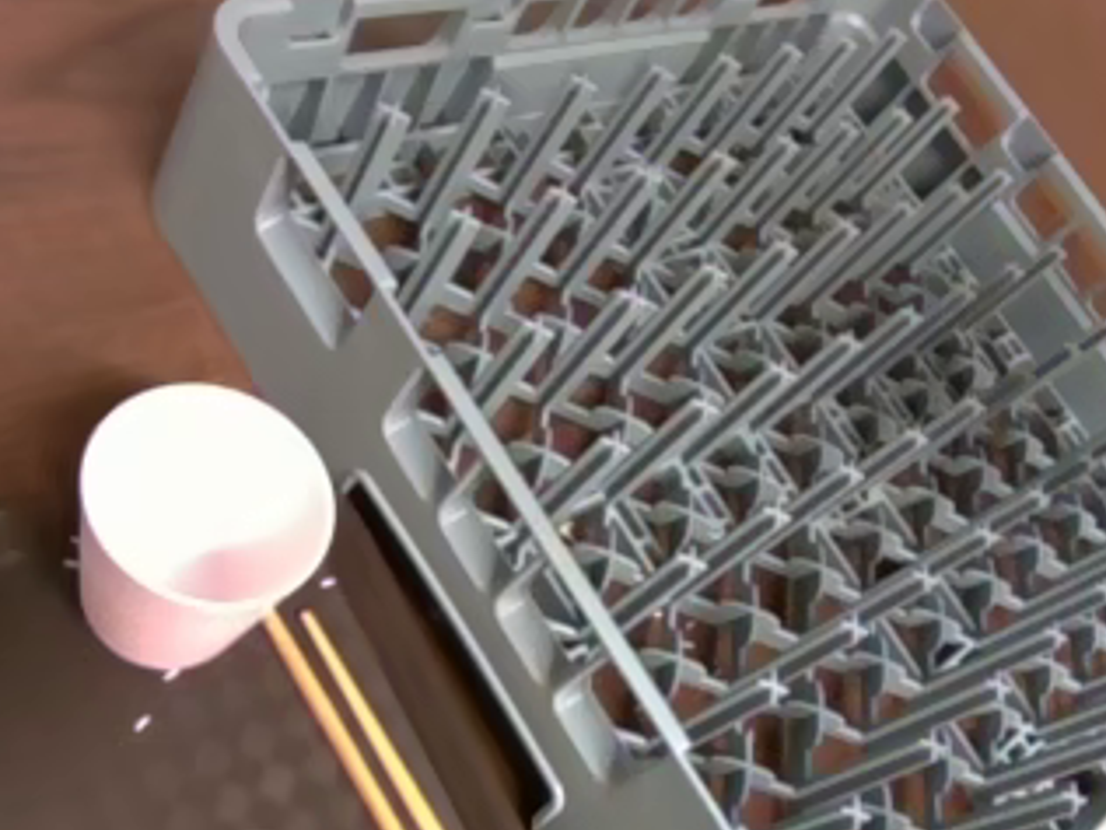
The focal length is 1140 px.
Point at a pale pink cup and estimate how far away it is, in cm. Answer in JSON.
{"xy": [208, 506], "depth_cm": 38.2}
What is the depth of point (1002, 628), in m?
0.579
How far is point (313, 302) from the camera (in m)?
0.428
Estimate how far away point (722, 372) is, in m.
0.587
